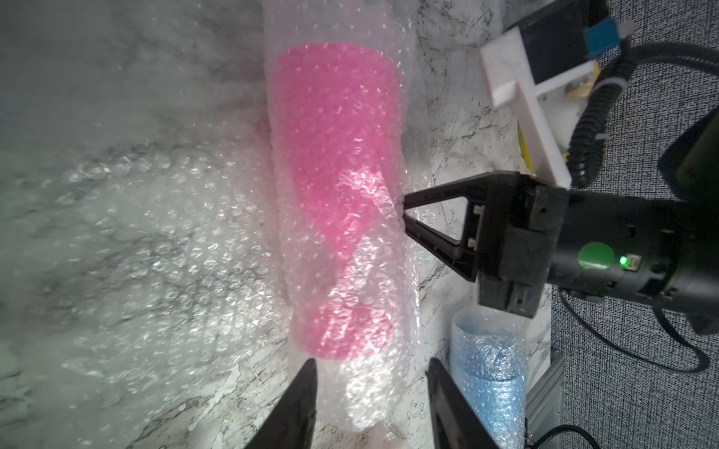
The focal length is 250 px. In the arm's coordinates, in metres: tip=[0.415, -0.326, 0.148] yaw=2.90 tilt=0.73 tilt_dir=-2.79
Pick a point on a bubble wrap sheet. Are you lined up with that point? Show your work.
Bubble wrap sheet: at (338, 50)
Spot straight below the gripper: (271, 284)
Error right in the image ≈ 0.020 m
Error up in the image ≈ 0.139 m
Image right, in the arm's axes = (cos(yaw), sin(yaw)) = (cos(2.90), sin(2.90)) = (-0.971, 0.239)
Image up, in the arm's axes = (-sin(yaw), cos(yaw)) = (-0.239, -0.971)
Move = error right × image right + error up × image up = 0.020 × (-0.971, 0.239) + 0.139 × (-0.239, -0.971) = (-0.053, -0.130) m
New position = tip + move = (0.415, -0.326) + (-0.053, -0.130) = (0.362, -0.456) m
Distance to move = √((-0.053)² + (-0.130)²) = 0.140 m
Lined up (within 0.02 m)? 0.140 ≥ 0.02, so no
